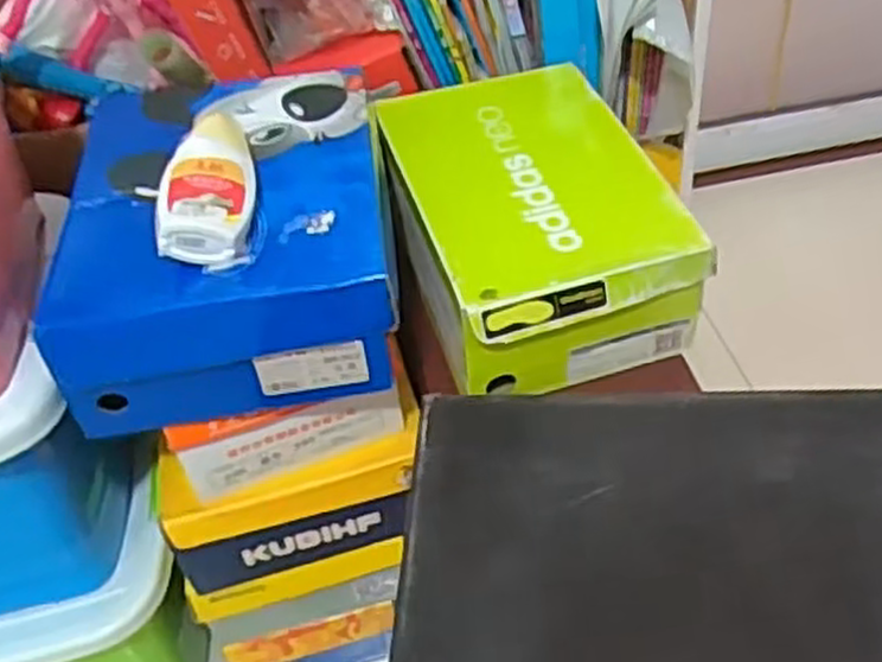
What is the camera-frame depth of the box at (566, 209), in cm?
76.2
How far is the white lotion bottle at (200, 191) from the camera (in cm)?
61.2
